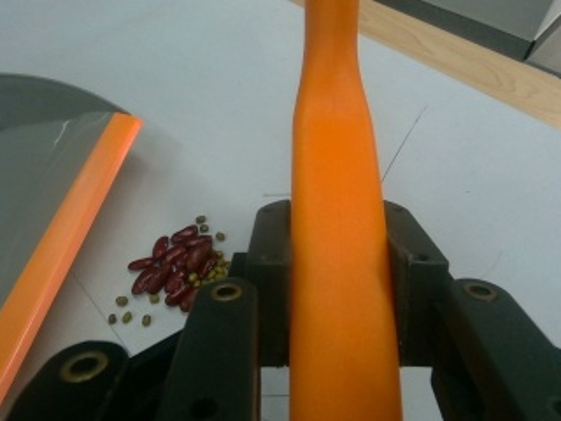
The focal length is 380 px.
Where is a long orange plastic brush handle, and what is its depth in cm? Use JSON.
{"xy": [344, 363], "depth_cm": 7.4}
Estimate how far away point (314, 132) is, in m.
0.111
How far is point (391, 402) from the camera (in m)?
0.071
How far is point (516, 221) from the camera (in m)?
0.223
